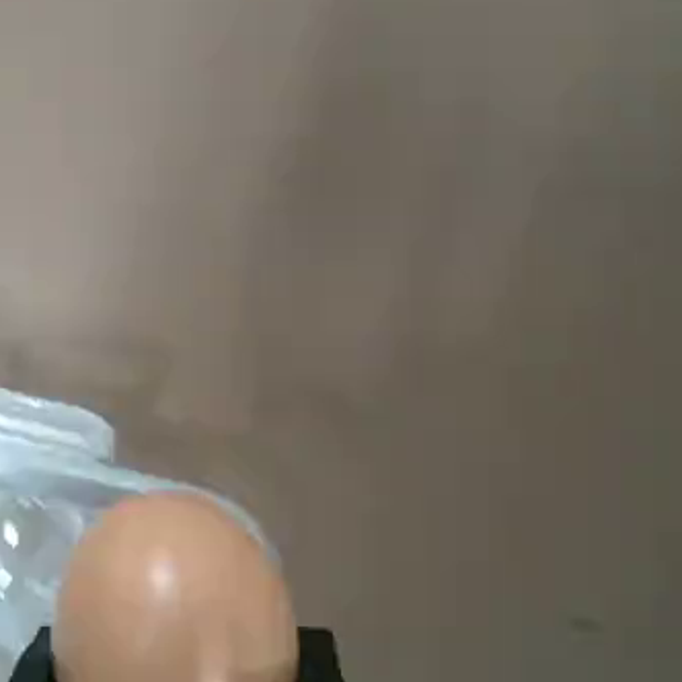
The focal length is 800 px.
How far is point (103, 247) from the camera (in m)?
0.24
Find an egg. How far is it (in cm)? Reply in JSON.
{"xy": [173, 627], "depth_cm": 12.5}
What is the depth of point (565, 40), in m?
0.23
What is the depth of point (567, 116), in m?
0.23
